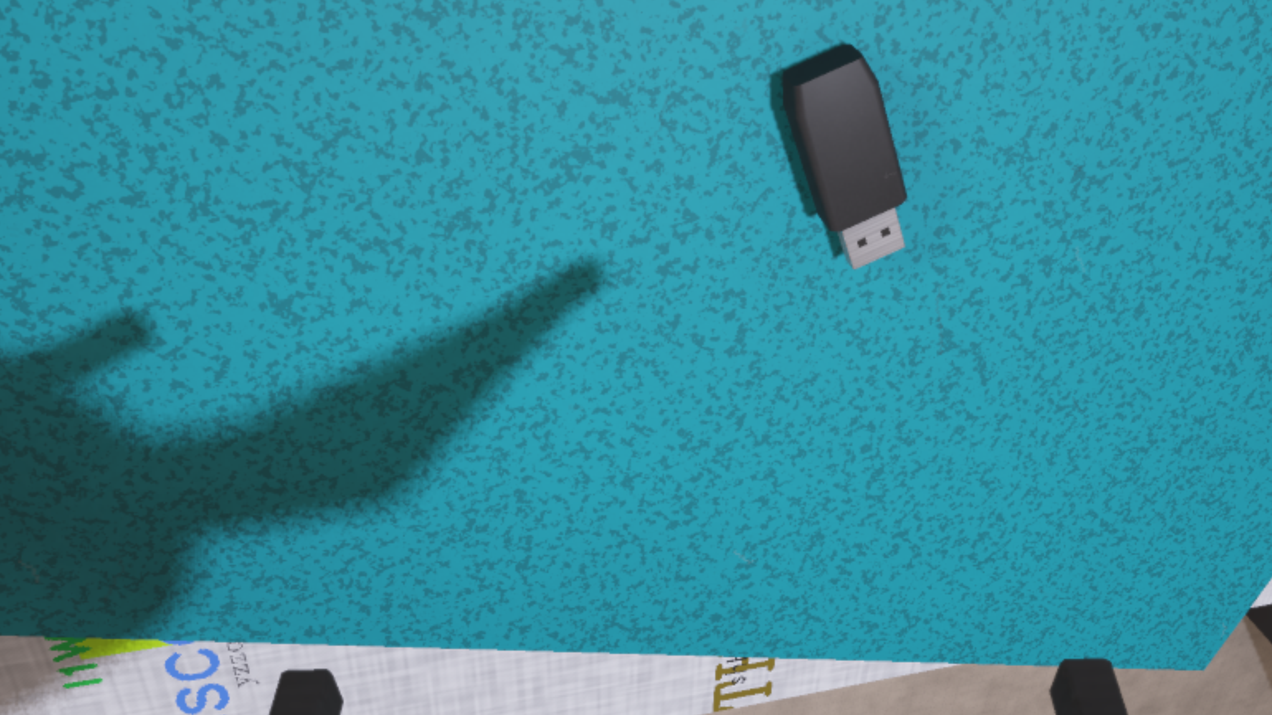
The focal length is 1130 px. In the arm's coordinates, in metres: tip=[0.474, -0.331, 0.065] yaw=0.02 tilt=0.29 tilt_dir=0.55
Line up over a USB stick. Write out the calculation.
USB stick: pixel (846, 151)
Spot straight below the gripper: (544, 225)
Error right in the image: about 0.058 m
Error up in the image: about 0.013 m
Image right, in the arm's axes = (cos(yaw), sin(yaw)) = (cos(0.02), sin(0.02)) = (1.000, 0.020)
Image up, in the arm's axes = (-sin(yaw), cos(yaw)) = (-0.020, 1.000)
Move = error right * image right + error up * image up = 0.058 * (1.000, 0.020) + 0.013 * (-0.020, 1.000) = (0.058, 0.014) m
Target = tip + move = (0.474, -0.331) + (0.058, 0.014) = (0.532, -0.317) m
Distance to move = sqrt(0.058^2 + 0.014^2) = 0.060 m
Lined up to begin with (within 0.02 m)? 0.060 >= 0.02, so no
